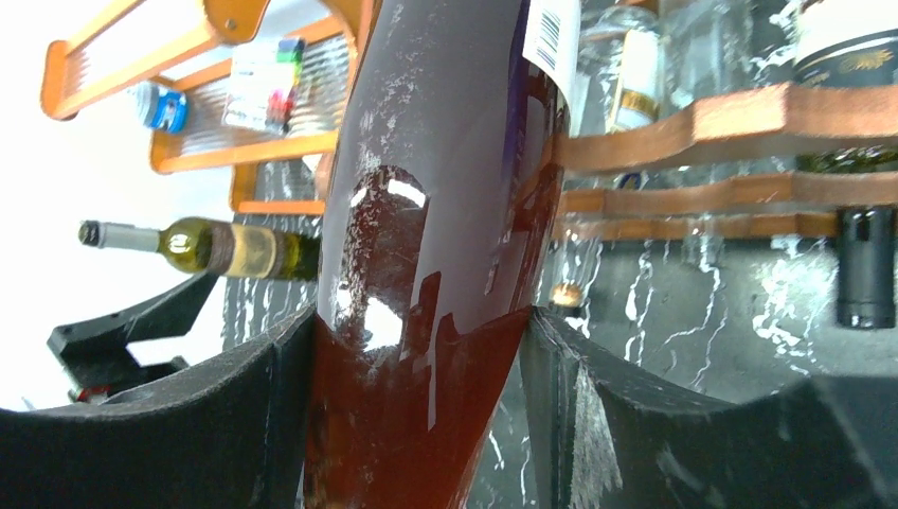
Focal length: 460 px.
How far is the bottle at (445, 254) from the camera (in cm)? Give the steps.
True size ~ 5.9 cm
Opposite edges: (323, 240), (539, 265)
Size in the image = sqrt((539 - 323)**2 + (265 - 240)**2) = 217 px
Depth = focal length * true size / size in the image = 460 * 5.9 / 217 = 12.5 cm
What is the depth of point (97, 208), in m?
0.738
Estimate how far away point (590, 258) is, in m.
0.443
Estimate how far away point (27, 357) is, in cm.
68.2
